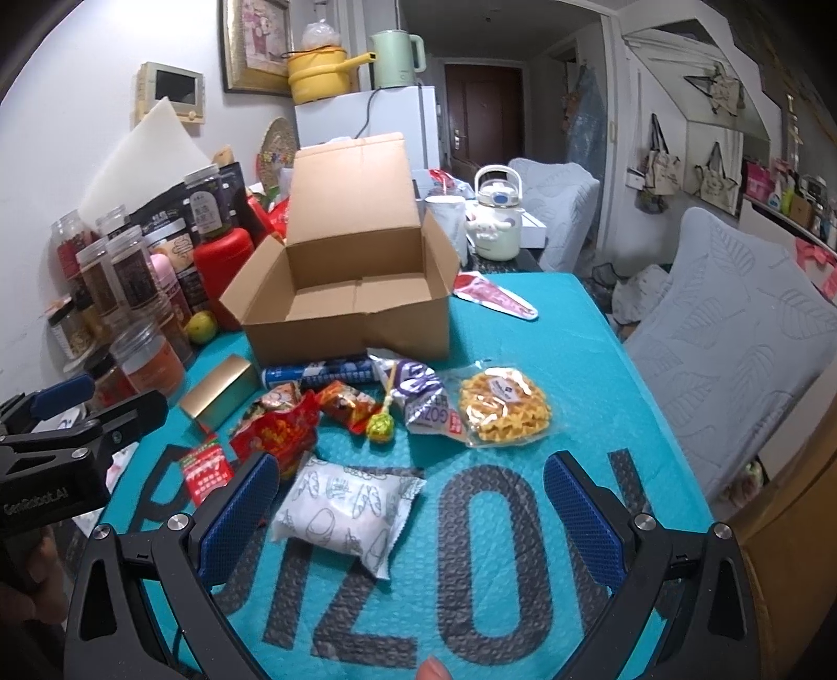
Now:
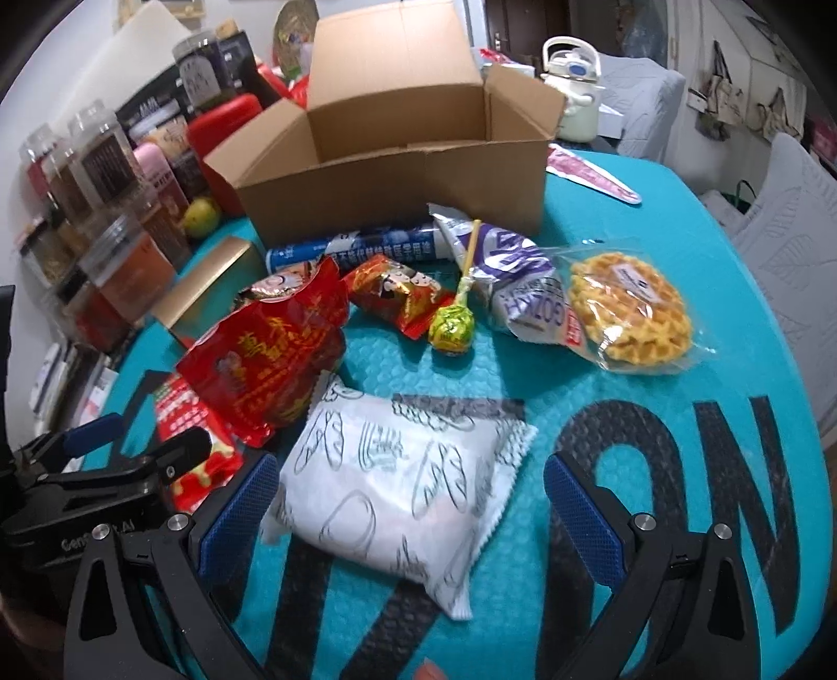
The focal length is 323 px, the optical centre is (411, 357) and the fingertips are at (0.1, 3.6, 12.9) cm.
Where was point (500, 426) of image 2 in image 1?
[403, 479]
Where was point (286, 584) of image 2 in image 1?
[284, 566]
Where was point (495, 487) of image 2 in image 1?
[400, 511]
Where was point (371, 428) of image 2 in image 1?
[332, 479]
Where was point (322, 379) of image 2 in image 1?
[305, 455]
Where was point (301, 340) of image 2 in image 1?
[294, 433]
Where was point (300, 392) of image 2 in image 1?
[292, 462]
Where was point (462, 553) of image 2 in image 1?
[379, 540]
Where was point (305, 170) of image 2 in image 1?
[289, 320]
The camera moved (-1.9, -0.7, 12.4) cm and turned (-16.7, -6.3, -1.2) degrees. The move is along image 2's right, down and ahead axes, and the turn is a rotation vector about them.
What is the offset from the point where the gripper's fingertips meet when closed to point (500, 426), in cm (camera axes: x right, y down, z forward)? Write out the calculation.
Same point in image 1: (403, 479)
Lens distortion: too large to triangulate
Depth ≈ 13.3 cm
Right of the camera ≈ 3.8 cm
Down from the camera ≈ 3.0 cm
From the fingertips = (right, down, depth) − fingertips = (3.8, 3.0, 13.3) − (0.1, 3.6, 12.9) = (3.7, -0.6, 0.4) cm
Between the fingers? maybe
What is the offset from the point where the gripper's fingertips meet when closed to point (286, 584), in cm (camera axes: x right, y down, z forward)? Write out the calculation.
Same point in image 1: (284, 566)
Lens distortion: too large to triangulate
Depth ≈ 11.9 cm
Right of the camera ≈ -6.0 cm
Down from the camera ≈ 11.0 cm
From the fingertips = (right, down, depth) − fingertips = (-6.0, 11.0, 11.9) − (0.1, 3.6, 12.9) = (-6.1, 7.4, -1.0) cm
Between the fingers? no
